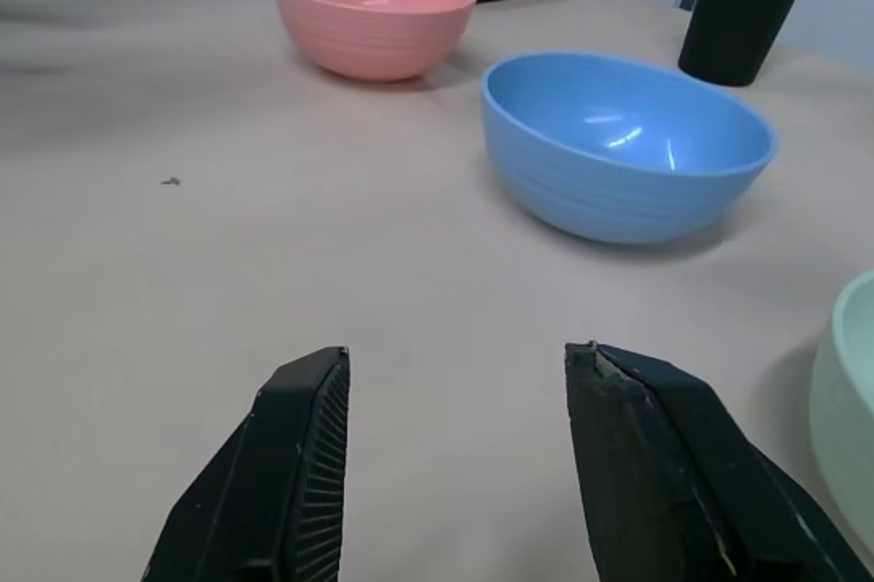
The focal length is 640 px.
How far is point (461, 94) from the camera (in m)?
0.409
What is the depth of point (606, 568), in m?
0.078
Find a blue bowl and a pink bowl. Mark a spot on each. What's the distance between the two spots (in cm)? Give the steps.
Blue bowl: pixel (626, 143), depth ≈ 33.4 cm
Pink bowl: pixel (385, 41), depth ≈ 36.1 cm
Offset in the image plane ≈ 14.2 cm
Depth offset = 36.1 - 33.4 = 2.7 cm
Straight-line distance = √(offset in the image plane² + depth offset²) = √(14.2² + 2.7²) = 14.5 cm
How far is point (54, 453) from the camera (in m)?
0.180
